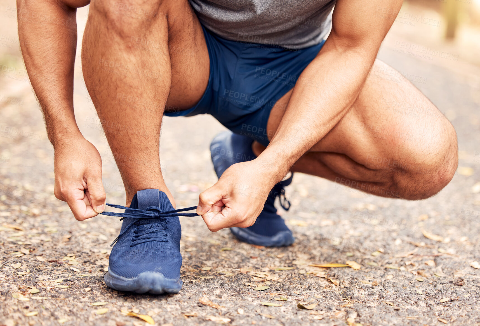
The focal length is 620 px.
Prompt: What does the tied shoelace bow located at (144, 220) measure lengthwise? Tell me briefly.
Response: Best guess, 0.13 m.

